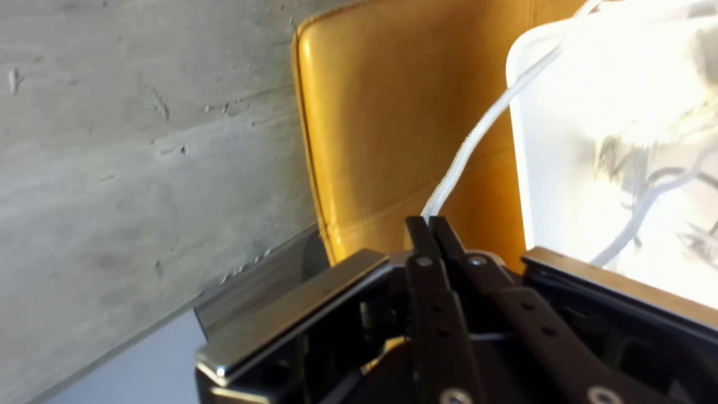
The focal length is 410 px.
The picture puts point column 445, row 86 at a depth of 377mm.
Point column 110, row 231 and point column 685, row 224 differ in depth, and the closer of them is point column 110, row 231.
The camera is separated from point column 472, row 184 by 426mm.
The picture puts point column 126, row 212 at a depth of 325mm.
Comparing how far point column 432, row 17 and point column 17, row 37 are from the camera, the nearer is point column 17, row 37.
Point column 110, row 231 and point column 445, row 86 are 306mm apart.
